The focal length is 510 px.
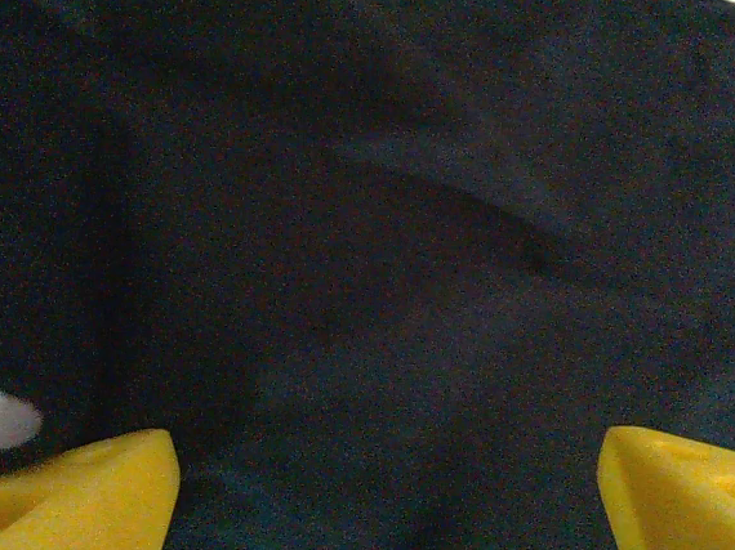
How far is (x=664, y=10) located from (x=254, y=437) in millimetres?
246

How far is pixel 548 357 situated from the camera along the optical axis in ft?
0.52

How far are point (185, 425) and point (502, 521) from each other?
0.308 feet

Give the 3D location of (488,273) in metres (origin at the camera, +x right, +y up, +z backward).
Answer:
(0.036, 0.000, -0.151)

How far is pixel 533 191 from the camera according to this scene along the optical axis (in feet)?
0.53

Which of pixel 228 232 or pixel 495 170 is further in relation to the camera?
pixel 495 170

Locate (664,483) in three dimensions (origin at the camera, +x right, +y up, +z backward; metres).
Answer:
(0.044, -0.031, -0.073)

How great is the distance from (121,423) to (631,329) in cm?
16.3

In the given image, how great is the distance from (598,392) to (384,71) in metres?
0.12

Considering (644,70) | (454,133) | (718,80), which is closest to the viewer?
(454,133)

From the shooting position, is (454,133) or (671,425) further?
(671,425)

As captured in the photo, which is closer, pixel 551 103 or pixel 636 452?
pixel 636 452

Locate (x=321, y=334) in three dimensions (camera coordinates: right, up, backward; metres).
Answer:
(-0.011, -0.014, -0.123)

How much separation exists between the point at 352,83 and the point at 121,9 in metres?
0.06

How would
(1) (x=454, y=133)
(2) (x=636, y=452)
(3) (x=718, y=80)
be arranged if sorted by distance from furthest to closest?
(3) (x=718, y=80), (1) (x=454, y=133), (2) (x=636, y=452)

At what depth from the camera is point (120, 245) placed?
0.346ft

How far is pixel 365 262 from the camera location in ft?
0.43

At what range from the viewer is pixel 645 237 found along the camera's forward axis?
19.3cm

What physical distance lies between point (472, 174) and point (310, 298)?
6.1 centimetres

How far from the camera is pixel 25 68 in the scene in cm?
10.0

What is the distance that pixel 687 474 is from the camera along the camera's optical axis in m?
0.07

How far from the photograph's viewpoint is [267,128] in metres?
0.12

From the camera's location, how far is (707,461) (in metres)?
0.07
